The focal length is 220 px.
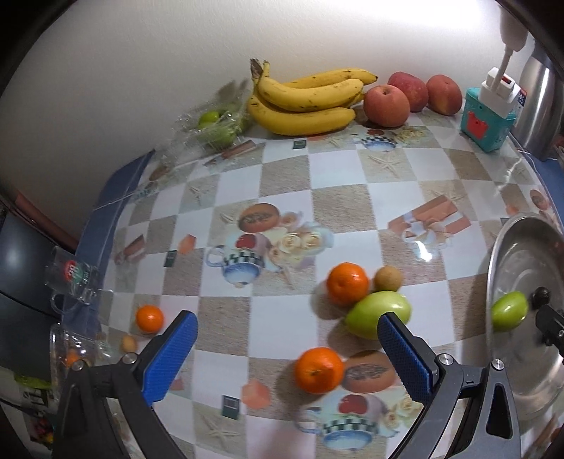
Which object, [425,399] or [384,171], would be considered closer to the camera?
[425,399]

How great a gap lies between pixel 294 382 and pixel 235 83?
50.1cm

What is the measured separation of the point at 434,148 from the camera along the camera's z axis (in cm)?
23.3

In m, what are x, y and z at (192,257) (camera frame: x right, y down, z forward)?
(-0.120, 0.011, 0.259)

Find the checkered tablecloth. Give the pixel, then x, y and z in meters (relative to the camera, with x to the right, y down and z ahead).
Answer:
(338, 170), at (0.067, -0.099, 0.254)

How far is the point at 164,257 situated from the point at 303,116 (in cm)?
28.8

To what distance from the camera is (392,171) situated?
9.24 inches

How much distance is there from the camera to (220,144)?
33.0cm

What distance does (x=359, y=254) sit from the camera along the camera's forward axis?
0.675 feet

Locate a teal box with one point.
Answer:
(488, 122)

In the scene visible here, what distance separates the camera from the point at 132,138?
1.396ft

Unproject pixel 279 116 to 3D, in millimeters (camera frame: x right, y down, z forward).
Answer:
(-9, -202, 287)

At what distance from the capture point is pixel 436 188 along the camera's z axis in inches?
8.22

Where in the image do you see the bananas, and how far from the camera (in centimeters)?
[307,102], 26.0 centimeters

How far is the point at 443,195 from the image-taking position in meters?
0.20

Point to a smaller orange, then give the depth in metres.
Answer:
[150, 319], 0.208 metres

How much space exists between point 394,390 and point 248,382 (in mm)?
137

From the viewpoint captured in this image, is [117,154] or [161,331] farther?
[117,154]

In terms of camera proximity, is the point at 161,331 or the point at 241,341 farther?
the point at 161,331

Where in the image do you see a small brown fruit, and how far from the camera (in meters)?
[388, 278], 0.168 meters

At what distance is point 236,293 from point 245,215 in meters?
0.10

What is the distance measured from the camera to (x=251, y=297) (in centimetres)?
21.8
